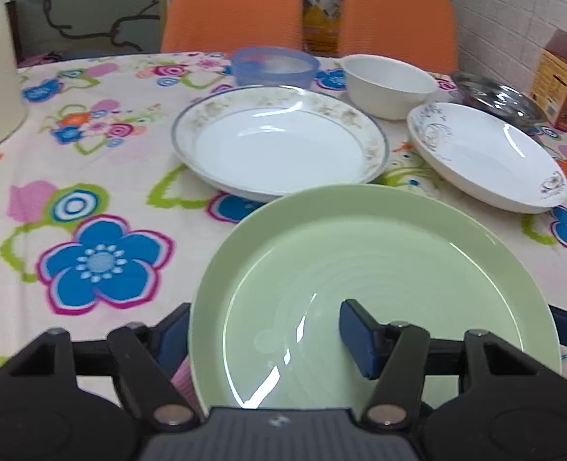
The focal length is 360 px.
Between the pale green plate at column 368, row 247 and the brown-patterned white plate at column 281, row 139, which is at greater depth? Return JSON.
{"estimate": "brown-patterned white plate"}
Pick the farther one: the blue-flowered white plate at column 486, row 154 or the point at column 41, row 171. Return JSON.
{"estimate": "blue-flowered white plate at column 486, row 154"}
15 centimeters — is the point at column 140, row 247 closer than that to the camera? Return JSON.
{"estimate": false}
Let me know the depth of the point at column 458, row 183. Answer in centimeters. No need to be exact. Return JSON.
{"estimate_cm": 27}
